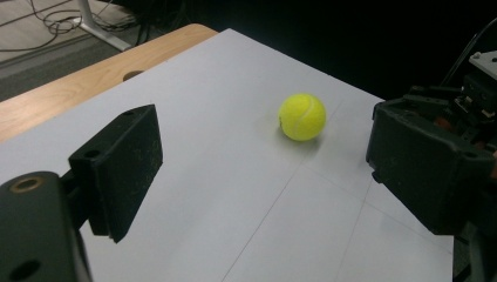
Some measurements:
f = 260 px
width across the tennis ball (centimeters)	6.1
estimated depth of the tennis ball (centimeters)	33.4
